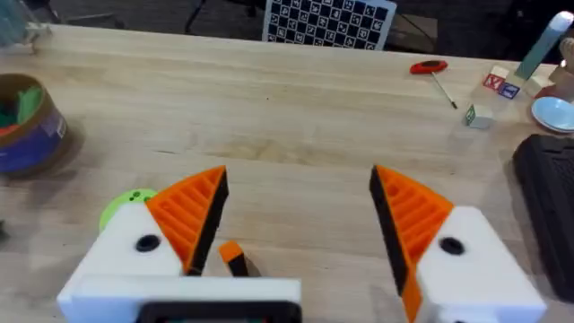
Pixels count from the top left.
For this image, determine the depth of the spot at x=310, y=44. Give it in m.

1.671 m

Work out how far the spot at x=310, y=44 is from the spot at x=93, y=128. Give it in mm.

1303 mm

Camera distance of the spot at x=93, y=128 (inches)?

22.1 in

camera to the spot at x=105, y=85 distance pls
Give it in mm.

625 mm

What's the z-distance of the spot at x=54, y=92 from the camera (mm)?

611 mm

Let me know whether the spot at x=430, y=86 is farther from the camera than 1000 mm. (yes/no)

no

